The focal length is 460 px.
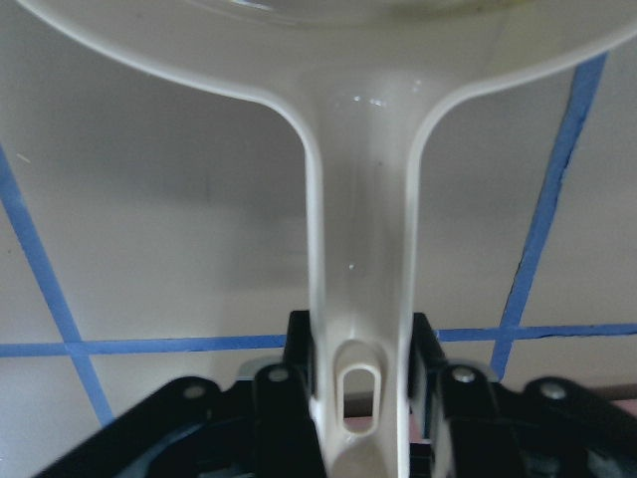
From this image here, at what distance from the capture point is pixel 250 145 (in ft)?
0.611

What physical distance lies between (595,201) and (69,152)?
0.741ft

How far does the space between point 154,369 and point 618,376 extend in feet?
0.860

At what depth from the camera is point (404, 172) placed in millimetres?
155

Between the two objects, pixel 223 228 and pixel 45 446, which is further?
pixel 45 446

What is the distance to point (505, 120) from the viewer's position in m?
0.186

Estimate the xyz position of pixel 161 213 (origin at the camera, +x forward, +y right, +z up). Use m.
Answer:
(0.199, -0.070, 0.011)

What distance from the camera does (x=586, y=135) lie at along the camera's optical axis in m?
0.190

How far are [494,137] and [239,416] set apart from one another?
0.149m

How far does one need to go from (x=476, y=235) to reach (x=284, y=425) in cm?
15.0

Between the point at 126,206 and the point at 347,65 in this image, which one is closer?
the point at 347,65

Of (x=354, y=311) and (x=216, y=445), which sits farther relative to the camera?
(x=354, y=311)

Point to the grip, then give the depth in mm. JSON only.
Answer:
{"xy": [360, 349], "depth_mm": 158}

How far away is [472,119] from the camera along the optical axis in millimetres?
185

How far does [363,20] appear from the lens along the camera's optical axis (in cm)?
15.2

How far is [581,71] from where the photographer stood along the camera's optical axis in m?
0.177

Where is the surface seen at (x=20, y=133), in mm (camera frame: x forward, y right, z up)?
(179, -118, 41)

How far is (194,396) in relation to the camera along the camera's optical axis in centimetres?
9.8
